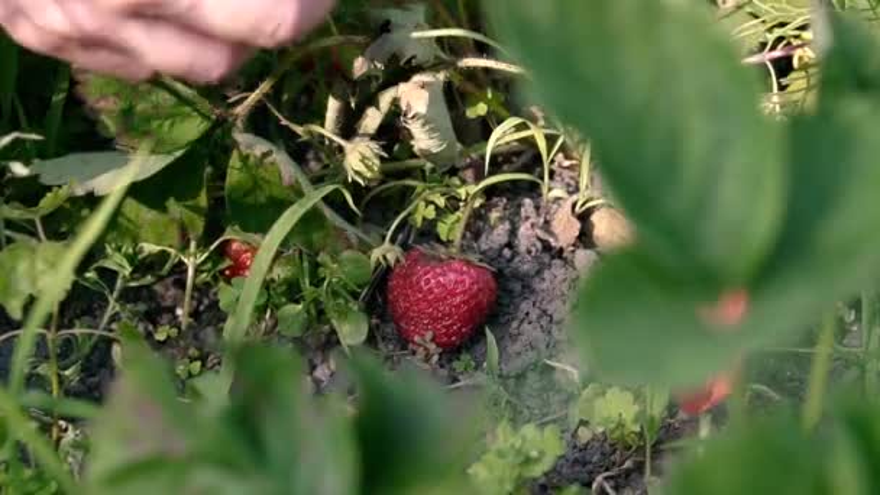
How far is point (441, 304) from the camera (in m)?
0.798
